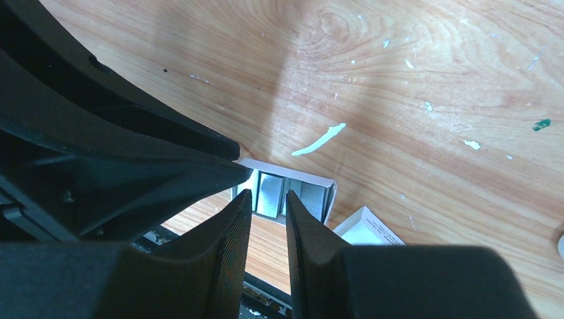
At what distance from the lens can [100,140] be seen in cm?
9.1

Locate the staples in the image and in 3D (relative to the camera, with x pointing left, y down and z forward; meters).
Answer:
(273, 194), at (0.003, 0.020, 0.156)

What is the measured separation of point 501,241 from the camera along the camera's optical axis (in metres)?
0.138

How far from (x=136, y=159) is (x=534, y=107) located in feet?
0.520

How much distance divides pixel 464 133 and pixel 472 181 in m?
0.024

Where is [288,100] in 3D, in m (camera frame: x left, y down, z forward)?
(-0.005, -0.031, 0.152)

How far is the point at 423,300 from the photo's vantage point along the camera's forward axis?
3.0 centimetres

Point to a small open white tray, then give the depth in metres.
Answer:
(327,193), 0.147 metres

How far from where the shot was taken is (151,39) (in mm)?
168

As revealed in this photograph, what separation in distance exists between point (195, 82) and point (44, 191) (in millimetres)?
97

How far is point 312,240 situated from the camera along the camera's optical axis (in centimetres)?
8.1

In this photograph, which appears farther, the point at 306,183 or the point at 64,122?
the point at 306,183

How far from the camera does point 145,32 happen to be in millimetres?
168

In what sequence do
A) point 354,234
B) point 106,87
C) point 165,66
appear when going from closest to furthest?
point 106,87, point 354,234, point 165,66

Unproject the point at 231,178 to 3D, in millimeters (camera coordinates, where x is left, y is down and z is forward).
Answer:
(25, 11, 148)

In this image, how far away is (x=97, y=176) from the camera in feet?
0.356

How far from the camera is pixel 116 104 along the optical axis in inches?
4.42

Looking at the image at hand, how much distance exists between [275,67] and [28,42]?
0.098 meters

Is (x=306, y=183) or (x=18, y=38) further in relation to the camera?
(x=306, y=183)
